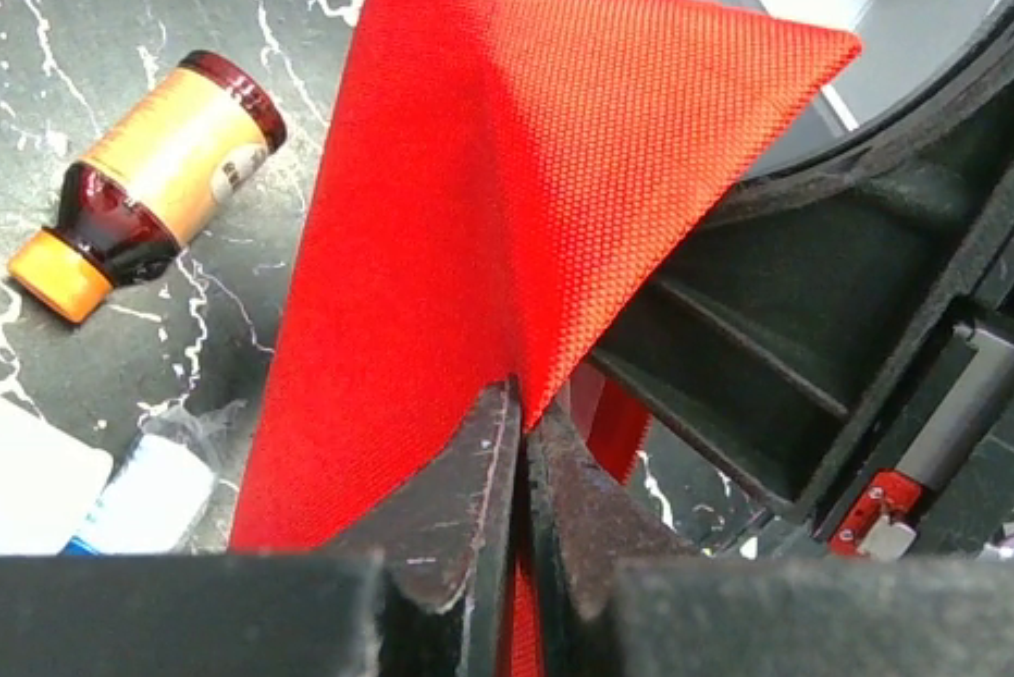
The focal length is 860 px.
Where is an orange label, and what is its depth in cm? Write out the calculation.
Position in the image: (188, 146)
Edges: (134, 199), (231, 99)
Size in pixels = sqrt((231 - 134)^2 + (199 - 99)^2) = 139 px
Actual size ≈ 4.7 cm
Depth = focal length * actual size / size in pixels = 860 * 4.7 / 139 = 29.1 cm
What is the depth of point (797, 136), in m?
0.37
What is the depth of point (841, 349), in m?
0.16
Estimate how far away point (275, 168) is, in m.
0.34
